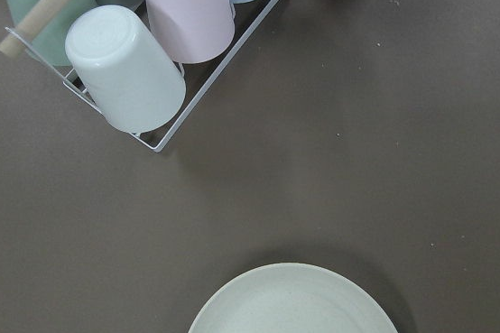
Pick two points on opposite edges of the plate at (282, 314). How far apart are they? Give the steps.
Physical span ≈ 16.4 cm
Edges: (199, 313), (384, 313)
Span in pixels = 384 - 199 = 185 px
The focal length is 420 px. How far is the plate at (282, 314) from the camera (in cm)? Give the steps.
Depth = focal length * physical span / span in pixels = 420 * 16.4 / 185 = 37.2 cm
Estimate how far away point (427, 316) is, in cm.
38.7
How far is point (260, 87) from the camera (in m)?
0.45
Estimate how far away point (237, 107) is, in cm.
44.7
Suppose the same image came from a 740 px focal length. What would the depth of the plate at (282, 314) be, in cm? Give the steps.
Depth = focal length * physical span / span in pixels = 740 * 16.4 / 185 = 65.6 cm
